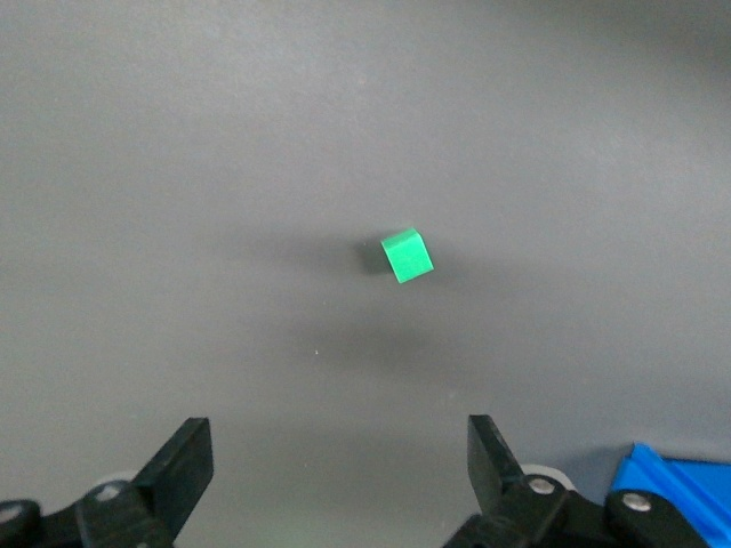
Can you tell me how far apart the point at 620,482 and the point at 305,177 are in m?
0.524

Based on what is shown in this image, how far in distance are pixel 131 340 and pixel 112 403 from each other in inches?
3.05

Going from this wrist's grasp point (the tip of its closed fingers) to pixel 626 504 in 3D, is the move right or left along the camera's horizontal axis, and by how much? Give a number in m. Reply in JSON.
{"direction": "right", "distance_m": 0.067}

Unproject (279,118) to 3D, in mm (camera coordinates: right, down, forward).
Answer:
(-80, -144, 395)

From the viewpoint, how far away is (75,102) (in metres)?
0.377

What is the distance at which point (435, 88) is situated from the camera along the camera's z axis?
400 mm

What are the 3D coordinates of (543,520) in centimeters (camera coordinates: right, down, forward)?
(3.7, 5.1, 9.3)

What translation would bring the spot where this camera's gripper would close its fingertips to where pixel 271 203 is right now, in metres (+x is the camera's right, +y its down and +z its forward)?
(-0.082, -0.133, 0.253)

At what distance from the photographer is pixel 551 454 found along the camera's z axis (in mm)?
532

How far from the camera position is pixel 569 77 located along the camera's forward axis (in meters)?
0.407

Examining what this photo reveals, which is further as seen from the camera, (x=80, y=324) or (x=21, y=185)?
(x=80, y=324)

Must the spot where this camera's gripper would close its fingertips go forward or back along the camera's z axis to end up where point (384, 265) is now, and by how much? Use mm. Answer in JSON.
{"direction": "forward", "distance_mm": 280}

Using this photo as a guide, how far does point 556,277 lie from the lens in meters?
0.465

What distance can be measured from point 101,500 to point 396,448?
44.2 centimetres

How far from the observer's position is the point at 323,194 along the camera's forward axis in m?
0.419

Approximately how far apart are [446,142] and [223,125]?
0.203m

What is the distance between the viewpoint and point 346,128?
40.3 centimetres

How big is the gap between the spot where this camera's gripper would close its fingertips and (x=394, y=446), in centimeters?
37.1

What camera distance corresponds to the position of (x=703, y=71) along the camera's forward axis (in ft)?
1.369

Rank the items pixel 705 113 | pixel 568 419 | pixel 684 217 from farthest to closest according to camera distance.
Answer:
pixel 568 419 > pixel 684 217 > pixel 705 113

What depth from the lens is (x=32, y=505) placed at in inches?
3.98

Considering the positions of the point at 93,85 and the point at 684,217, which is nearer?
the point at 93,85

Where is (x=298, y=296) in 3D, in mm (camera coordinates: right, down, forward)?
(-71, 17, 446)

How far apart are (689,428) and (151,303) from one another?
2.091ft

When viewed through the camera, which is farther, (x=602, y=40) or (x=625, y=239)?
(x=625, y=239)

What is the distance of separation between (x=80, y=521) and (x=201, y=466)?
0.050 meters

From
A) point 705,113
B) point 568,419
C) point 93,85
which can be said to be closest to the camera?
point 93,85
